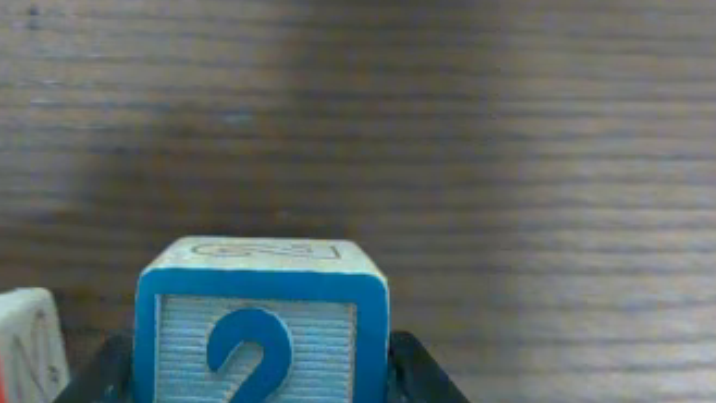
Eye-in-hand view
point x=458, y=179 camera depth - 12.4 centimeters
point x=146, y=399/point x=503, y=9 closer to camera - point x=146, y=399
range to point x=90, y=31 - 11.2 centimeters
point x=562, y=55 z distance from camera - 12.7 centimeters
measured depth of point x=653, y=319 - 13.0 centimeters
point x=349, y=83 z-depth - 12.0 centimeters
